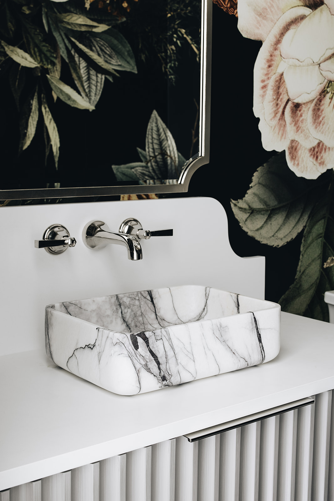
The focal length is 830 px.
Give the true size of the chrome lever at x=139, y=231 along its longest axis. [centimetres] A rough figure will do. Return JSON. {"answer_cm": 10}
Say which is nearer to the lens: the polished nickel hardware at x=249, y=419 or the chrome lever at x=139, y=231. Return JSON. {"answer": "polished nickel hardware"}
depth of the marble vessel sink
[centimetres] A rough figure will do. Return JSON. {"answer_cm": 128}
